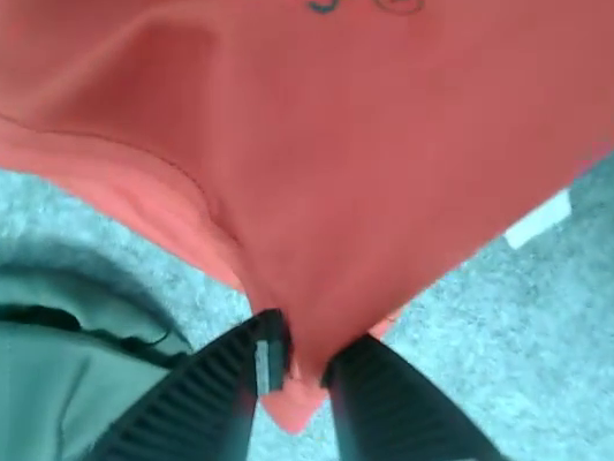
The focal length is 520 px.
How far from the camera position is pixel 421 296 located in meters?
0.180

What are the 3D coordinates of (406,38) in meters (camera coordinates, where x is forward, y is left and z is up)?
(0.129, -0.025, 0.047)

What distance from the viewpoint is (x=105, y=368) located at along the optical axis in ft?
0.510

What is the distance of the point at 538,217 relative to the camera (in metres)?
0.169

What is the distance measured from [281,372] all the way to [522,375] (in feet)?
0.379

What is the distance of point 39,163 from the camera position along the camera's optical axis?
0.140 m

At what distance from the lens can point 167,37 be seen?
0.129 meters

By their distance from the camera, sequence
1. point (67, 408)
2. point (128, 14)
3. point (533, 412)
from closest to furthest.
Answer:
point (128, 14)
point (67, 408)
point (533, 412)

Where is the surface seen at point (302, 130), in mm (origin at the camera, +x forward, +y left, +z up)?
(135, 1, 26)

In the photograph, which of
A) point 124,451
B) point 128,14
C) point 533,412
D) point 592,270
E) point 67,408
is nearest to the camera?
point 124,451

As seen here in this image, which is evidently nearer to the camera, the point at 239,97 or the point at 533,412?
the point at 239,97

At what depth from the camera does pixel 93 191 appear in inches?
5.78

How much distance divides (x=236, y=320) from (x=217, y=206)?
0.170ft

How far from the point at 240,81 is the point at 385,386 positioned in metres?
0.083

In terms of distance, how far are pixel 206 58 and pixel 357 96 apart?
0.129 feet

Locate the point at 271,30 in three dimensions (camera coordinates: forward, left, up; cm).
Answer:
(13.1, 0.9, 5.0)

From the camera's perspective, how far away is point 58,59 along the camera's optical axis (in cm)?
12.9

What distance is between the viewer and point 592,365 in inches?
7.66

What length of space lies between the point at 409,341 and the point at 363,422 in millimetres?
98

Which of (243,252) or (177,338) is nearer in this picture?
(243,252)

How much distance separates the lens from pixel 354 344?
12.1 cm

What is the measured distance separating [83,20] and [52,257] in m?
0.075
